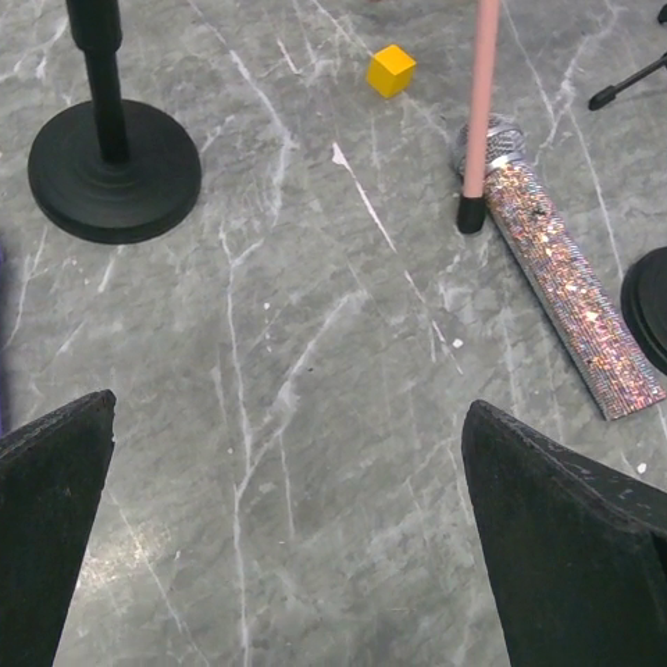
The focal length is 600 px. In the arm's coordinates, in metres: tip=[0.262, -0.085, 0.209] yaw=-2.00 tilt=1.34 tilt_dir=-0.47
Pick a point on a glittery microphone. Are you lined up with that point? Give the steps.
Glittery microphone: pixel (613, 367)
Spot straight below the gripper: (234, 526)
Error right in the picture: about 0.228 m
Error up in the picture: about 0.099 m
Picture right, in the arm's axes = (cos(yaw), sin(yaw)) = (cos(-2.00), sin(-2.00)) = (-0.416, -0.909)
Picture up, in the arm's axes = (-sin(yaw), cos(yaw)) = (0.909, -0.416)
Move = error right * picture right + error up * picture up = 0.228 * (-0.416, -0.909) + 0.099 * (0.909, -0.416) = (-0.005, -0.248) m
Goal = tip + move = (0.262, -0.085) + (-0.005, -0.248) = (0.257, -0.333) m
Distance to move = sqrt((-0.005)^2 + (-0.248)^2) = 0.248 m
Lined up (within 0.02 m)? 0.248 >= 0.02, so no
